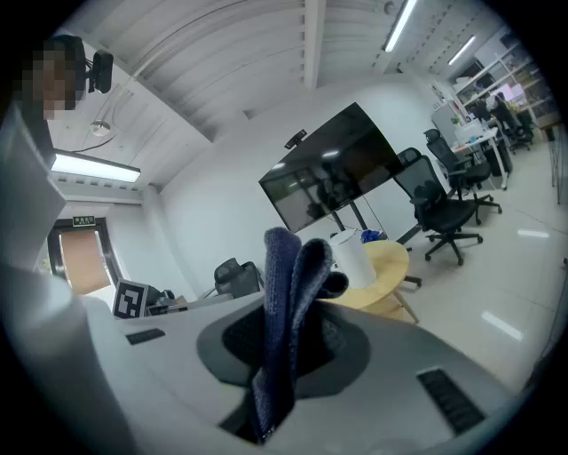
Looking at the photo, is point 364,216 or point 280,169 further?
point 364,216

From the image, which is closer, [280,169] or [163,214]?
[280,169]

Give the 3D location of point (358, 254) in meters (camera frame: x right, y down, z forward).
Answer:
(0.304, 0.120, 0.502)

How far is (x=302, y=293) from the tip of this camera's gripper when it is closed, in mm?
34

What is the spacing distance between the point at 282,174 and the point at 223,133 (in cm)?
131.3

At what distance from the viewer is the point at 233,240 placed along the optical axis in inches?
67.42

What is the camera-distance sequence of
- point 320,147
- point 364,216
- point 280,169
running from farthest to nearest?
point 364,216 → point 280,169 → point 320,147

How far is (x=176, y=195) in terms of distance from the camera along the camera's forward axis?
5.814ft

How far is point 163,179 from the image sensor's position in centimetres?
172.8

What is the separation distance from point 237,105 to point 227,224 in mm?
1711

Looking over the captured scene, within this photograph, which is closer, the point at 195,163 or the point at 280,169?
the point at 280,169

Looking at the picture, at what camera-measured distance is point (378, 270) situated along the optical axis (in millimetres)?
536

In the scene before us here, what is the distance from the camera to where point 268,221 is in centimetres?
166.7

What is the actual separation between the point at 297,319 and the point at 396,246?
2.586 ft

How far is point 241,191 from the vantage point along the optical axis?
1675 millimetres

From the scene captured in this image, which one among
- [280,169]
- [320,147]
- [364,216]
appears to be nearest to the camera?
[320,147]

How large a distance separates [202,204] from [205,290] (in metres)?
1.307

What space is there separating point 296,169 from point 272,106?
4.482 ft

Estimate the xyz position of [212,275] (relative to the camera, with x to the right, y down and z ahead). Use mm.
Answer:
(-1072, 733, 1760)

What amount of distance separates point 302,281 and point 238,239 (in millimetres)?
1750

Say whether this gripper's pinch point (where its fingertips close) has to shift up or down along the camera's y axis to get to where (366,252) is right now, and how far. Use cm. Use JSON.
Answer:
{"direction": "down", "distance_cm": 11.9}

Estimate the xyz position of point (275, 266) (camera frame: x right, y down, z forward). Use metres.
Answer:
(-0.006, 0.026, 0.083)

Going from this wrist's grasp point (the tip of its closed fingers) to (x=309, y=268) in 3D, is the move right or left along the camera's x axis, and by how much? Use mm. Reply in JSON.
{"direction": "right", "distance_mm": 23}

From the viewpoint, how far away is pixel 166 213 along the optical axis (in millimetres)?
1802

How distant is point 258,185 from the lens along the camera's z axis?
1656mm

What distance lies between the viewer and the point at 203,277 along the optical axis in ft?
5.814

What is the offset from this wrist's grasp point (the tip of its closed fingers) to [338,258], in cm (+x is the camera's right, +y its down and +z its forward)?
(23.8, 8.9, 43.8)
